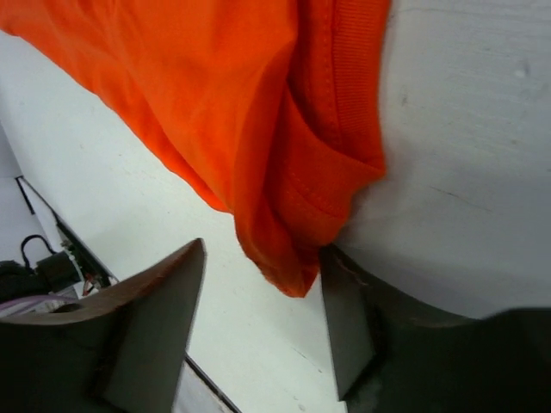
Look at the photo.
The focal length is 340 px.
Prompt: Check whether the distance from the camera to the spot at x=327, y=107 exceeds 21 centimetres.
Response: No.

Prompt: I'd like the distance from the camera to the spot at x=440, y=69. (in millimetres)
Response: ~91 millimetres.

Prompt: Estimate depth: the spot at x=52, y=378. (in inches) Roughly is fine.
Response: ~2 inches.

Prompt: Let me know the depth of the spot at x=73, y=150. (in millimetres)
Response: ~370 millimetres.

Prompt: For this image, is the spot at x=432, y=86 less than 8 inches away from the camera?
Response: Yes.

